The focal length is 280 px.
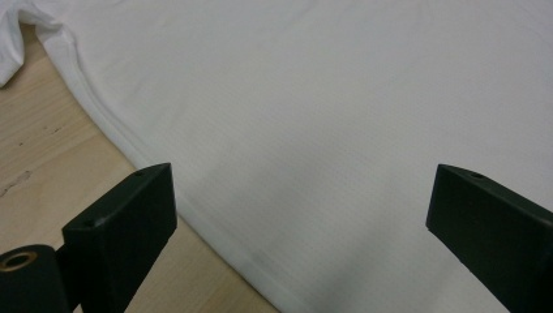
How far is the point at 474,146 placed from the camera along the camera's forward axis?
6.52 inches

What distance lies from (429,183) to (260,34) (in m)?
0.157

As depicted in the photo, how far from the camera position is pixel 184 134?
169 millimetres

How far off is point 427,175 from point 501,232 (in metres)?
0.094

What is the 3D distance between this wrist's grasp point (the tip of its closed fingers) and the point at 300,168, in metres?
0.046

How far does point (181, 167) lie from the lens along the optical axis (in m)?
0.158

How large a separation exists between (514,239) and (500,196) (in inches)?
0.41

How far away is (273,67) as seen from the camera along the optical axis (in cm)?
19.8

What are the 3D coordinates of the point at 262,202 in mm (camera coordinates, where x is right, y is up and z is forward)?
(-6, -25, 148)

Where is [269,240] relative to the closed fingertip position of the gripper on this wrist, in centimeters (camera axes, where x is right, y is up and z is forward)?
(-1.4, -3.5, 2.6)

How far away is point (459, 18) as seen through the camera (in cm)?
22.8

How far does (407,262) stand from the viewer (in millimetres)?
134

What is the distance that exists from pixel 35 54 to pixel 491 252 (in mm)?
278

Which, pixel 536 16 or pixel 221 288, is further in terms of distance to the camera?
pixel 536 16

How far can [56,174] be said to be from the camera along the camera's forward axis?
154 mm

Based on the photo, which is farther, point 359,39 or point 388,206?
point 359,39

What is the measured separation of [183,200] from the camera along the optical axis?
14.8 centimetres

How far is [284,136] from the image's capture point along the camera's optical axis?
0.555 ft

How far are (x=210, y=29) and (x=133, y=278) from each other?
19.5cm

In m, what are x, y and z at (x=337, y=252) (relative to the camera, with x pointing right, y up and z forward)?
(0.030, -0.046, 0.136)

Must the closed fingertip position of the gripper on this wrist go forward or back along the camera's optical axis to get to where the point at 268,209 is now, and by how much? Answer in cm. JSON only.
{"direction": "forward", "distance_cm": 3.4}

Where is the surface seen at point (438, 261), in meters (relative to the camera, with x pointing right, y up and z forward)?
(0.078, -0.051, 0.134)

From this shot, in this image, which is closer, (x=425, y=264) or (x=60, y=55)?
(x=425, y=264)

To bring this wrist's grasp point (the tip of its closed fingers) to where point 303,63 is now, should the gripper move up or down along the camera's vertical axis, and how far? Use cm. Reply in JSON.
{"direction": "up", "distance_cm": 7.2}

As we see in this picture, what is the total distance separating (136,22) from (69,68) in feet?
0.199
